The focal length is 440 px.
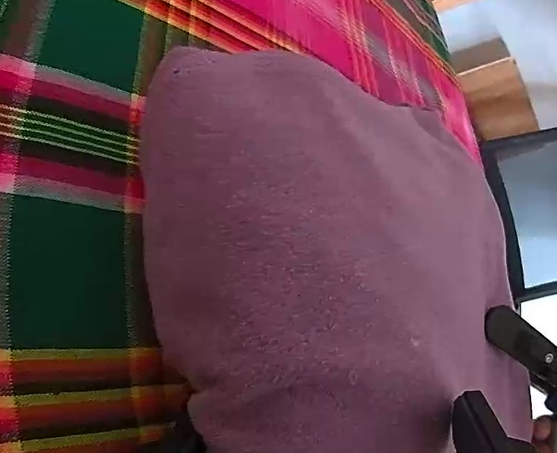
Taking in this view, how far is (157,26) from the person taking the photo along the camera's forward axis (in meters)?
0.147

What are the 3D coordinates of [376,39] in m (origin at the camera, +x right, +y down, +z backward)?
(0.067, -0.140, -0.303)

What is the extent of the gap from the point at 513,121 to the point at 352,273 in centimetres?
125.3

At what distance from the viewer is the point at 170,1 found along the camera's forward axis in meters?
0.155

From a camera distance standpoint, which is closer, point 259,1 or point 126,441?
point 126,441

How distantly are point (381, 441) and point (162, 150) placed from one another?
0.086 m

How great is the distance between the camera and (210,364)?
0.304 ft

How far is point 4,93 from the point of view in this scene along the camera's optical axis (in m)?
0.099

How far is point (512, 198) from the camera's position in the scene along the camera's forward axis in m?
1.054

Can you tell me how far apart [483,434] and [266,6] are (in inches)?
8.04

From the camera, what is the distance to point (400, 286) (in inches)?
4.49

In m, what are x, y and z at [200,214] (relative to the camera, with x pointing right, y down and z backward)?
(-0.017, -0.003, -0.096)

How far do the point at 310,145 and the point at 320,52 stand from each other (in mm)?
146

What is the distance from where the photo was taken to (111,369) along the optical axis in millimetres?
104

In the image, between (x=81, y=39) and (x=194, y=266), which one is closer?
(x=194, y=266)

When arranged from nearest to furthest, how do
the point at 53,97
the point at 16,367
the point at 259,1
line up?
the point at 16,367 → the point at 53,97 → the point at 259,1

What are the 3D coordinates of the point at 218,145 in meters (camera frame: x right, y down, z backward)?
(-0.014, -0.018, -0.097)

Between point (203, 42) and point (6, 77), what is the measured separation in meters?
0.083

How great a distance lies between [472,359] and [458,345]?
0.070 ft

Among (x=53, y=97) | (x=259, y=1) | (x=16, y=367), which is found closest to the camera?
(x=16, y=367)

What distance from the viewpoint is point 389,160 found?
137 mm

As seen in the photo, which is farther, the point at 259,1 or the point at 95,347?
the point at 259,1

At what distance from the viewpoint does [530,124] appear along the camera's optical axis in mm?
1095
